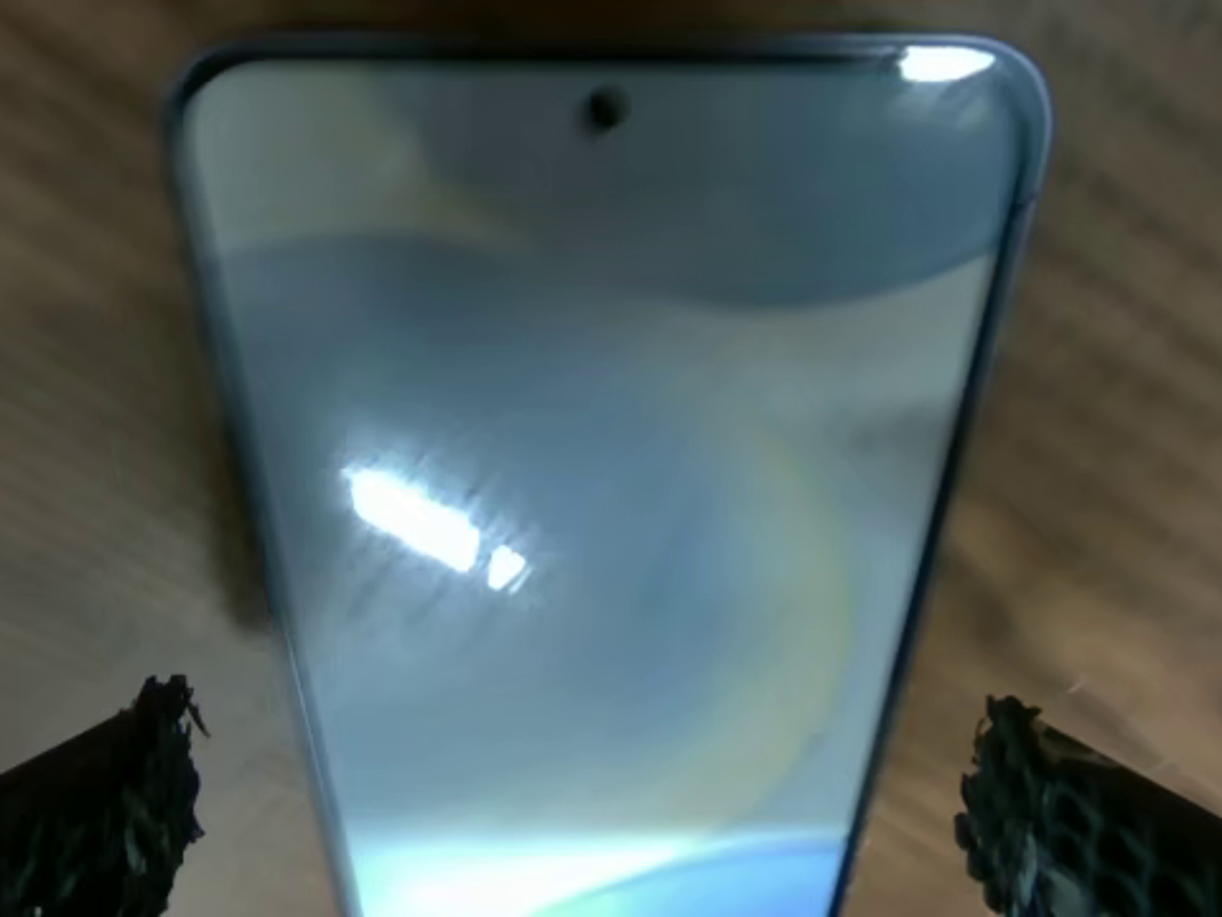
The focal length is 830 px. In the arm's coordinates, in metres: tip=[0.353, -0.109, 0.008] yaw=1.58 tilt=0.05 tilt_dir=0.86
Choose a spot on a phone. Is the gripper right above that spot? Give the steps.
Phone: pixel (604, 278)
Going straight down, the gripper lands at: (582, 685)
Error right in the image: about 0.001 m
Error up in the image: about 0.052 m
Image right, in the arm's axes = (cos(yaw), sin(yaw)) = (cos(1.58), sin(1.58)) = (-0.009, 1.000)
Image up, in the arm's axes = (-sin(yaw), cos(yaw)) = (-1.000, -0.009)
Move = error right * image right + error up * image up = 0.001 * (-0.009, 1.000) + 0.052 * (-1.000, -0.009) = (-0.052, 0.001) m
New position = tip + move = (0.353, -0.109) + (-0.052, 0.001) = (0.301, -0.108) m
Distance to move = sqrt((-0.052)^2 + 0.001^2) = 0.052 m
Lined up (within 0.02 m)? 0.052 >= 0.02, so no
